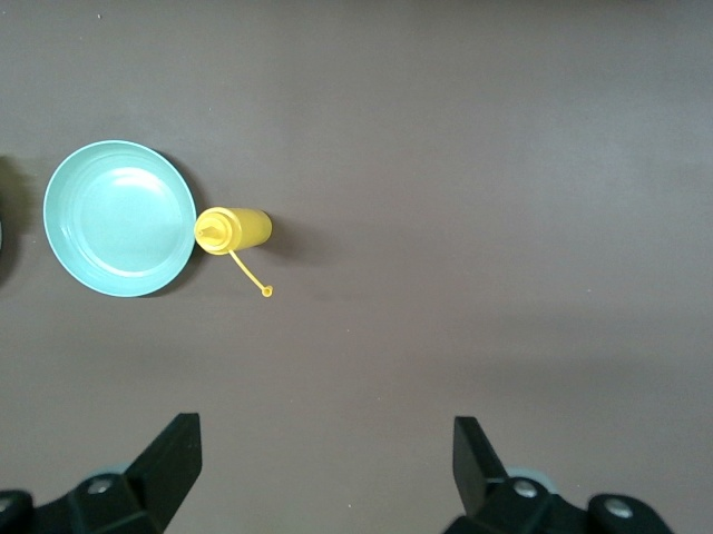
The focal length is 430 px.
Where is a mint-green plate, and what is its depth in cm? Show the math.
Position in the image: (119, 208)
Edge pixels: (63, 162), (176, 274)
Apparent span = √((176 − 63)² + (274 − 162)²) = 159 px
Actual span ≈ 19.8 cm
Depth = focal length × actual span ÷ apparent span = 430 × 19.8 ÷ 159 = 53.5 cm
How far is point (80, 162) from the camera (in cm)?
54.6
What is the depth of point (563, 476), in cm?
60.2
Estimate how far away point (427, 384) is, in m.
0.59
